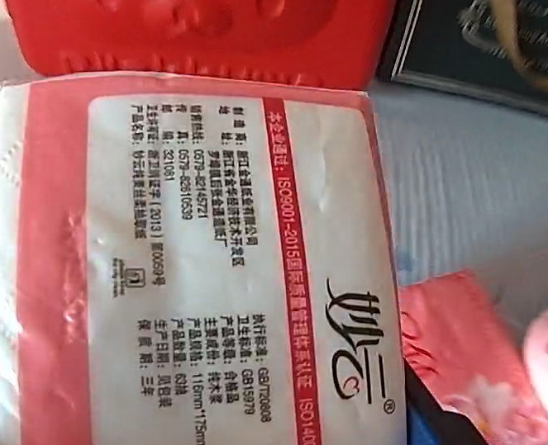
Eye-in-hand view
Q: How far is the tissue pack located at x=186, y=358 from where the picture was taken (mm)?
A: 82
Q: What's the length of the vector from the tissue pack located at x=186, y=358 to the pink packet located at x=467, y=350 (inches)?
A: 7.7
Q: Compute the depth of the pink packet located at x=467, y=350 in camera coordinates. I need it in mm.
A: 236
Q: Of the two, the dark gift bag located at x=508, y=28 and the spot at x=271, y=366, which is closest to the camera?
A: spot at x=271, y=366
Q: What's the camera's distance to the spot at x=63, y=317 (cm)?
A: 7.7
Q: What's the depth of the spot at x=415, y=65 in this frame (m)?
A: 0.434
